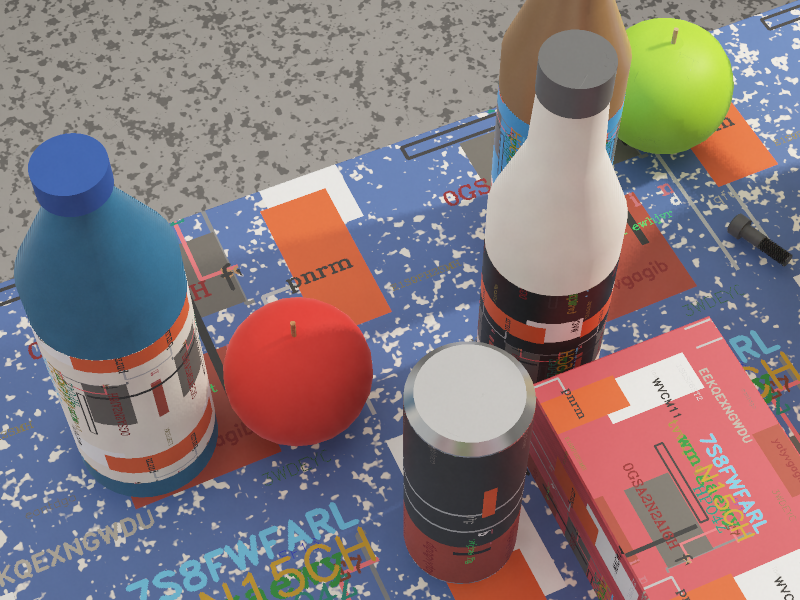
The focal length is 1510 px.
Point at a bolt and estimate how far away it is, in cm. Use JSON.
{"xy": [757, 239], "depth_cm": 79.4}
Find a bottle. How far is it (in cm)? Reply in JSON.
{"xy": [114, 323], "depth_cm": 59.9}
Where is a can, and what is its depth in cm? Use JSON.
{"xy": [465, 459], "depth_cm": 59.0}
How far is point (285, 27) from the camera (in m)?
1.75
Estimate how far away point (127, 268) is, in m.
0.59
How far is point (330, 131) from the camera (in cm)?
166.7
